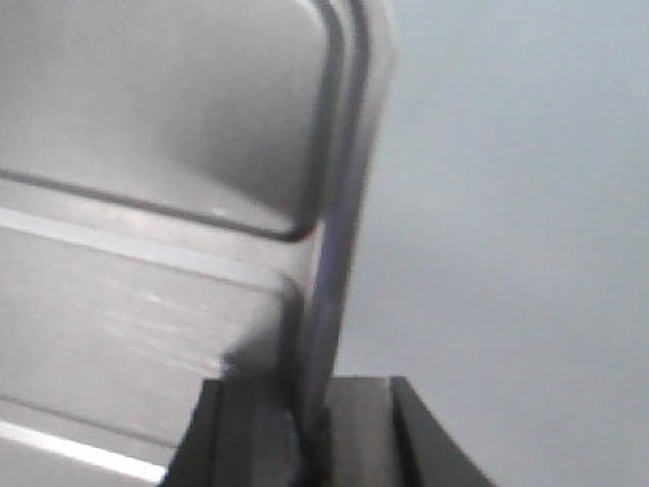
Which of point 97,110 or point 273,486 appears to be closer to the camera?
point 273,486

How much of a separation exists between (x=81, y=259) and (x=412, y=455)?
59mm

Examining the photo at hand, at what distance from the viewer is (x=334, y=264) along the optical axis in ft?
0.37

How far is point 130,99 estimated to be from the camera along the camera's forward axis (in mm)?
110

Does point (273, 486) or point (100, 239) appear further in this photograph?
point (100, 239)

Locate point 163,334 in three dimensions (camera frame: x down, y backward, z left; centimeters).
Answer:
(1.5, -12.3, 2.6)

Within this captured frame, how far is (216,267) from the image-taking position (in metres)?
0.12

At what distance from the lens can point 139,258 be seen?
11.6cm

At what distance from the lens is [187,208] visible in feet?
0.38

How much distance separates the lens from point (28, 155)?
0.379 feet

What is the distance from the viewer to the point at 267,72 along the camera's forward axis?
10.5cm

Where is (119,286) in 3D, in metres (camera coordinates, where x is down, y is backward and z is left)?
(0.007, -0.119, 0.032)

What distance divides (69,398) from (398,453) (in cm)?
6.5

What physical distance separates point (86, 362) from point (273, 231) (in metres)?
0.04

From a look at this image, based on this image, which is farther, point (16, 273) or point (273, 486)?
point (16, 273)

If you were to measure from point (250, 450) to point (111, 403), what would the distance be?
0.05m

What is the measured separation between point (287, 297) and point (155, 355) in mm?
26

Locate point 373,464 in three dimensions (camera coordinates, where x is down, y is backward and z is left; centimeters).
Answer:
(2.7, -9.5, -0.6)

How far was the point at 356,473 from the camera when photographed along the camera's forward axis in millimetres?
93

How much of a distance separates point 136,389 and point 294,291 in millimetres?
35

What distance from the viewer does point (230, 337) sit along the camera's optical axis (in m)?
0.12
